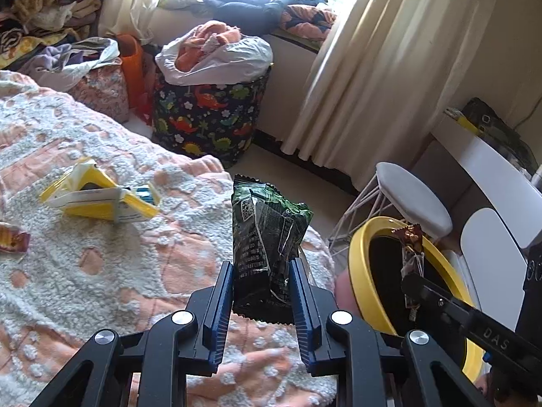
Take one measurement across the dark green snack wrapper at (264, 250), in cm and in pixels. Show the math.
Actual size ≈ 3.1 cm
Edge pixels: (232, 245), (297, 256)
Size in the image = √((297 - 232)² + (256 - 245)²) = 66 px
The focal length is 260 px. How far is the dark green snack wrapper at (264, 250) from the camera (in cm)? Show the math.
Depth = focal length × actual size / size in the image = 260 × 3.1 / 66 = 12.2 cm
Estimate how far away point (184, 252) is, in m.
0.22
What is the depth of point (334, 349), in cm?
6.9
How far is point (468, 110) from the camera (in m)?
0.96
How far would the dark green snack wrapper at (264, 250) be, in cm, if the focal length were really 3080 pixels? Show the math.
Depth = focal length × actual size / size in the image = 3080 × 3.1 / 66 = 144.7 cm
